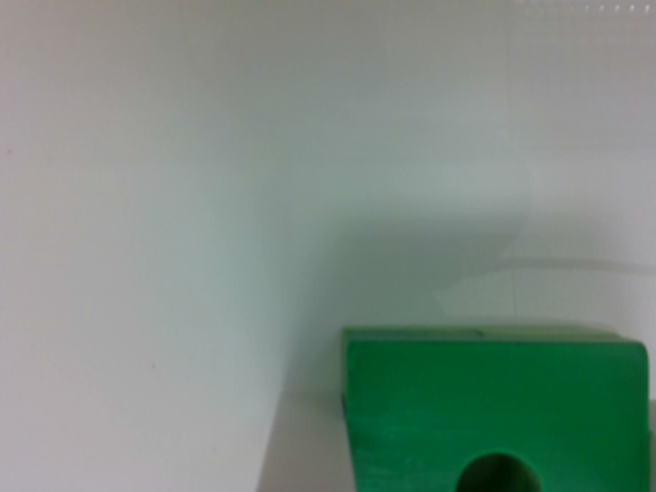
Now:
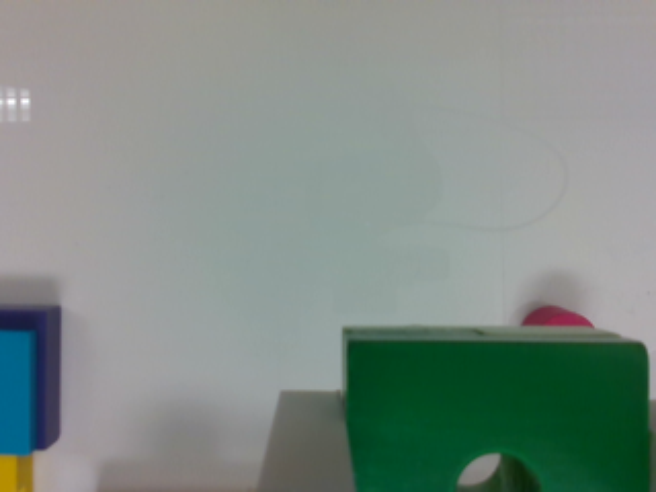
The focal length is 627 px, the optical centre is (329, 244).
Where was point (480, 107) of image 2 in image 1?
out of view
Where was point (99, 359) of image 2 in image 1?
out of view
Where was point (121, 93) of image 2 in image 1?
out of view
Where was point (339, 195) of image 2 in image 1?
[377, 210]
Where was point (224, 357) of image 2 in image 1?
out of view
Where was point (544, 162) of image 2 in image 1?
out of view
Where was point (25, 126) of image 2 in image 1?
out of view
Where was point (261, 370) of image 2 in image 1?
out of view
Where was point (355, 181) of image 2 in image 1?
[417, 175]
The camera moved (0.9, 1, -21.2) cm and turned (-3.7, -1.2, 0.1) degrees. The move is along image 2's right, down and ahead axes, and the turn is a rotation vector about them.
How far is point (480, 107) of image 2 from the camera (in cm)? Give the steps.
Same point in image 1: out of view, so can't triangulate
Estimated depth: about 35.6 cm
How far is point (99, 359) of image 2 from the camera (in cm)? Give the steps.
Same point in image 1: out of view, so can't triangulate
Estimated depth: about 36.3 cm
